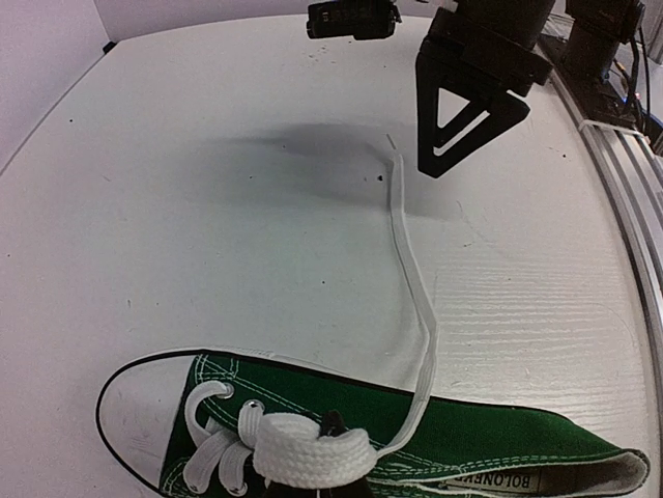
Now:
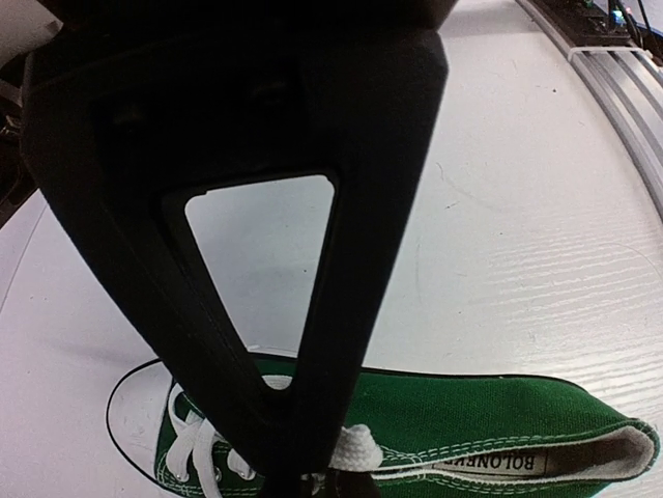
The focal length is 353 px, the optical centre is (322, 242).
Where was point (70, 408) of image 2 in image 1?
[33, 387]
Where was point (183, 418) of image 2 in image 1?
[203, 425]
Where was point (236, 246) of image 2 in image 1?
[248, 243]
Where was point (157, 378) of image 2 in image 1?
[168, 376]
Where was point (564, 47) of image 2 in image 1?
[576, 116]
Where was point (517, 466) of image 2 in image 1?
[516, 484]
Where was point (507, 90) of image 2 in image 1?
[523, 146]
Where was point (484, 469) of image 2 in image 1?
[488, 486]
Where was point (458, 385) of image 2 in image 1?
[480, 412]
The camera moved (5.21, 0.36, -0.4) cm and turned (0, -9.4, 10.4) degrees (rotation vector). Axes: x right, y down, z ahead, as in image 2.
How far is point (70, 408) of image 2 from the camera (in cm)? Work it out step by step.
Same point in image 1: (33, 387)
Lens distortion: too large to triangulate
Estimated depth ≈ 22.3 cm
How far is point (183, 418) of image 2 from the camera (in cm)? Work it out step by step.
Same point in image 1: (203, 425)
Lens distortion: too large to triangulate
Estimated depth ≈ 14.5 cm
